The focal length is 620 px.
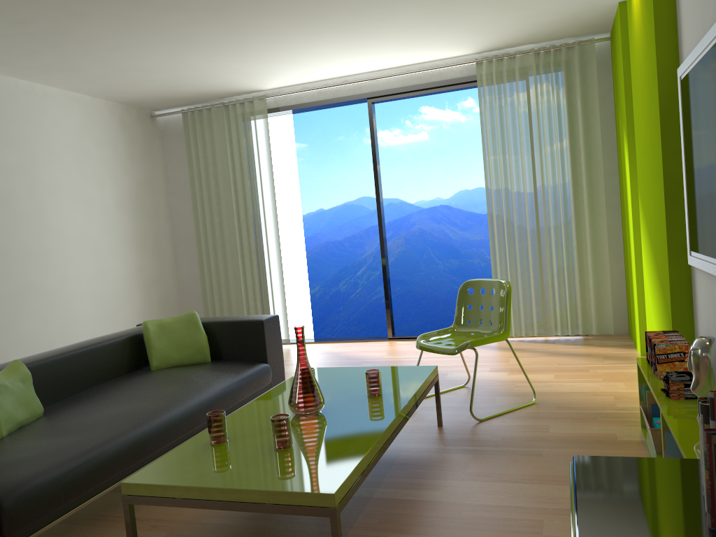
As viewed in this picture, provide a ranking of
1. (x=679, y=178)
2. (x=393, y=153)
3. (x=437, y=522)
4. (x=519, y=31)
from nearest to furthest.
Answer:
(x=437, y=522), (x=679, y=178), (x=519, y=31), (x=393, y=153)

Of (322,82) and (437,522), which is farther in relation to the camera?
(322,82)

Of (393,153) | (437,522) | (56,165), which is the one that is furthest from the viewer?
(393,153)

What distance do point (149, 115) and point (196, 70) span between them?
1.64 m

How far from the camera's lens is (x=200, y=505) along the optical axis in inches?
82.1

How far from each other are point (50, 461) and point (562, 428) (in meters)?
2.46

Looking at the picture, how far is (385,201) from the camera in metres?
12.4

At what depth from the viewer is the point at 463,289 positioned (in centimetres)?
413

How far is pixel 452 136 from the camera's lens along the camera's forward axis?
12.0m

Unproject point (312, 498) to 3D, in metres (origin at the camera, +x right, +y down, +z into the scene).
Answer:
(-0.14, 0.72, 1.95)

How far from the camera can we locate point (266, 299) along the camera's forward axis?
6.51 metres

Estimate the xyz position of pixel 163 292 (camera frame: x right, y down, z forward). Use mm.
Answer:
(-2111, 262, 6747)

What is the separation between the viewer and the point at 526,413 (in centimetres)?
361

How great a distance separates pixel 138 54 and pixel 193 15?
3.01 feet

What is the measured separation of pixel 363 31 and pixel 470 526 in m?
3.65

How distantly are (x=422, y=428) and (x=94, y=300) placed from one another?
3.65 metres

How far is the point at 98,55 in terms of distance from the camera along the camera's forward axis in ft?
15.4

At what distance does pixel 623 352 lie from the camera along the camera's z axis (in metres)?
4.90

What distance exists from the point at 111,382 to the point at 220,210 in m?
3.20

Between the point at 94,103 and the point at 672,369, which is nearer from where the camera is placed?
the point at 672,369

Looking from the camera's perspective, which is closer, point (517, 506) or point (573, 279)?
point (517, 506)

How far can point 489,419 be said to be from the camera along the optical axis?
3.56 m

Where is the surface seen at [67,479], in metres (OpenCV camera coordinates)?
(-1.12, 0.82, 2.40)
